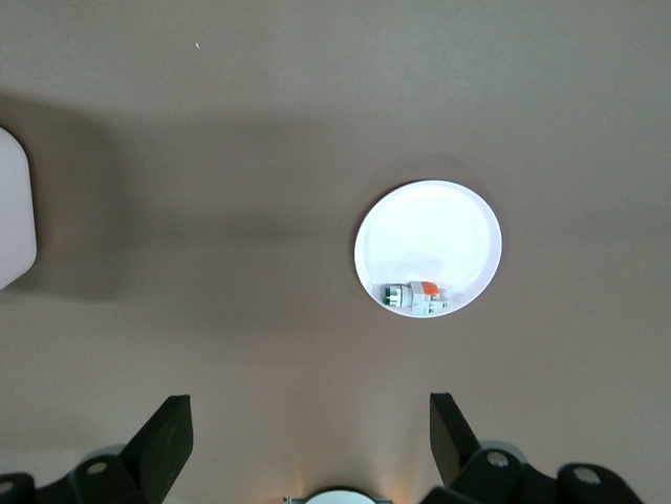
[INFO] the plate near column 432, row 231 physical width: 18 centimetres
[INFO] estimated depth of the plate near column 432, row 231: 52 centimetres
